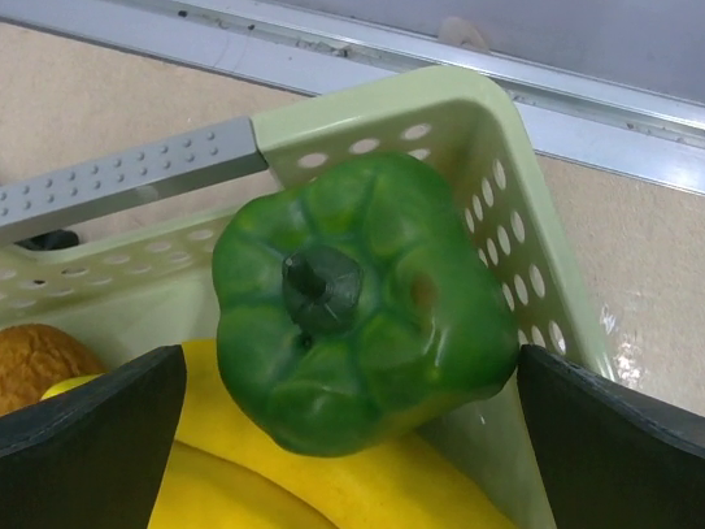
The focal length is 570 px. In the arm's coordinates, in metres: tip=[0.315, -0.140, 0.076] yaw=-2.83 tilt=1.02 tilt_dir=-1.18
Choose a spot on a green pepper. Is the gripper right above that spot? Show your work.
Green pepper: pixel (369, 339)
Spot straight below the gripper: (349, 363)
Error right in the image: about 0.008 m
Error up in the image: about 0.004 m
Image right, in the arm's axes = (cos(yaw), sin(yaw)) = (cos(-2.83), sin(-2.83)) = (-0.952, -0.307)
Image up, in the arm's axes = (-sin(yaw), cos(yaw)) = (0.307, -0.952)
Move = error right * image right + error up * image up = 0.008 * (-0.952, -0.307) + 0.004 * (0.307, -0.952) = (-0.006, -0.006) m
Target = tip + move = (0.315, -0.140) + (-0.006, -0.006) = (0.309, -0.146) m
Distance to move = sqrt((-0.006)^2 + (-0.006)^2) = 0.008 m
Lined up (within 0.02 m)? 0.008 < 0.02, so yes
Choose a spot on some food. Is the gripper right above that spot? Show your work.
Food: pixel (33, 356)
Spot straight below the gripper: (349, 363)
Error right in the image: about -0.108 m
Error up in the image: about 0.005 m
Image right, in the arm's axes = (cos(yaw), sin(yaw)) = (cos(-2.83), sin(-2.83)) = (-0.952, -0.307)
Image up, in the arm's axes = (-sin(yaw), cos(yaw)) = (0.307, -0.952)
Move = error right * image right + error up * image up = -0.108 * (-0.952, -0.307) + 0.005 * (0.307, -0.952) = (0.104, 0.028) m
Target = tip + move = (0.315, -0.140) + (0.104, 0.028) = (0.419, -0.112) m
Distance to move = sqrt(0.104^2 + 0.028^2) = 0.108 m
Lined up (within 0.02 m)? 0.108 >= 0.02, so no
